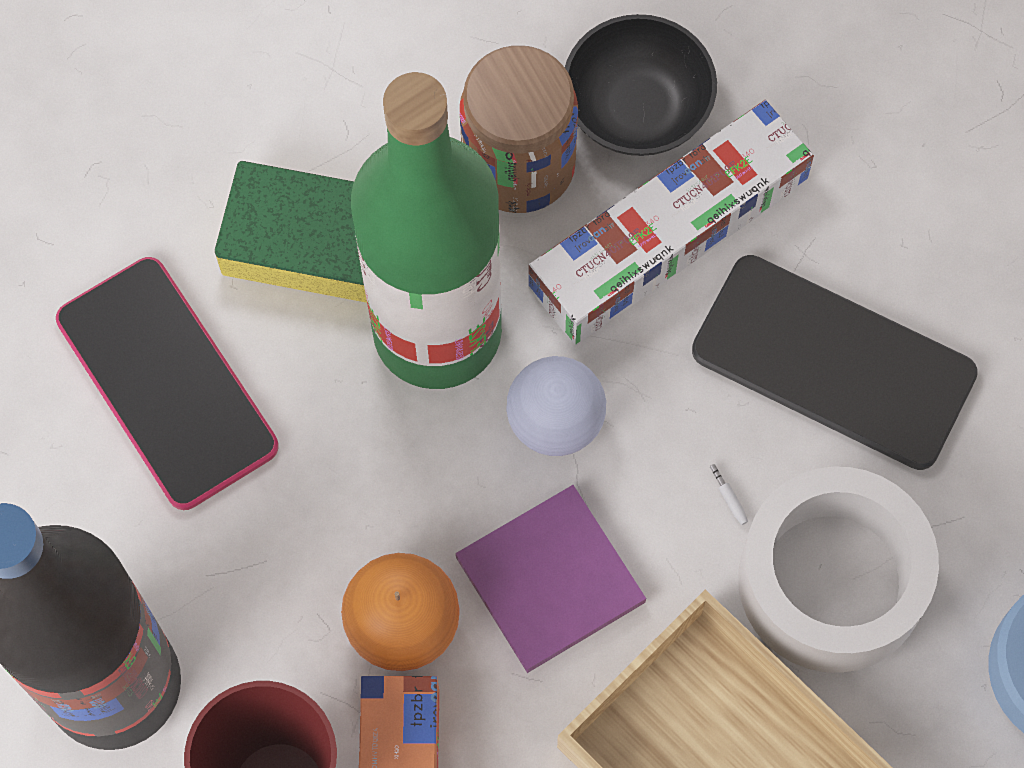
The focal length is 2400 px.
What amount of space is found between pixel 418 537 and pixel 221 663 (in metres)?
0.131

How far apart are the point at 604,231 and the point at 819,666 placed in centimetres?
27.7

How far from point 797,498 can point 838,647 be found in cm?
8.6

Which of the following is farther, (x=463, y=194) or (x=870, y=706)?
(x=870, y=706)

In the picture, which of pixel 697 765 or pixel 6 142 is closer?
pixel 697 765

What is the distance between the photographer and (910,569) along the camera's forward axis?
1.310 m

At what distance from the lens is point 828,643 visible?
1.293 meters

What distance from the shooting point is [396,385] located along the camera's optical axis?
4.574ft

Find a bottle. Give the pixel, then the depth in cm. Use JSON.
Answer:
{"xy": [81, 635], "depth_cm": 113.5}

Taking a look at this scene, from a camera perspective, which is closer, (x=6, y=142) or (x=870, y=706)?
(x=870, y=706)

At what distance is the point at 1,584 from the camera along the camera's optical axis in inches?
42.50

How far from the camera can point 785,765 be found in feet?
4.318

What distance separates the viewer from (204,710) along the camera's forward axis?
1230 millimetres

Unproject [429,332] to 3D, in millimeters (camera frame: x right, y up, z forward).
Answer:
(-45, 28, 1305)

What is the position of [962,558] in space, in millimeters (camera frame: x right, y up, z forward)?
(255, -99, 1358)

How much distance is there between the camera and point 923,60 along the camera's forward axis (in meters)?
1.462

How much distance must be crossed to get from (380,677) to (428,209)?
0.885 ft

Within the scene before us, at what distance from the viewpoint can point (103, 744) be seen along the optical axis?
51.54 inches
